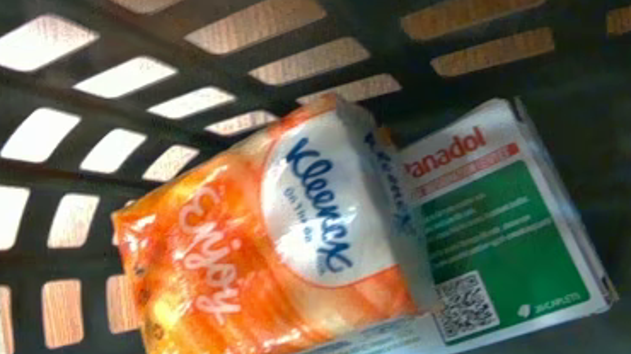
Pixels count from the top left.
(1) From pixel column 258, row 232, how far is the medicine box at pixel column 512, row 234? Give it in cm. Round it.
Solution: Estimated: 6 cm.
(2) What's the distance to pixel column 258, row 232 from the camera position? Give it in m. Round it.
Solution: It's 0.12 m away.
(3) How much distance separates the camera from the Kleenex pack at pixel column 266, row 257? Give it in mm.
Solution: Looks like 120 mm.
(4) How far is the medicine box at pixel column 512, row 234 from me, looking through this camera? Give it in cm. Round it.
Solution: The camera is 14 cm from the medicine box at pixel column 512, row 234.
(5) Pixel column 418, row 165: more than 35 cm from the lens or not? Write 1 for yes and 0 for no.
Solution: 0
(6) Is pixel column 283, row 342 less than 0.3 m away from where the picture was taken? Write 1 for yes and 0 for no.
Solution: 1
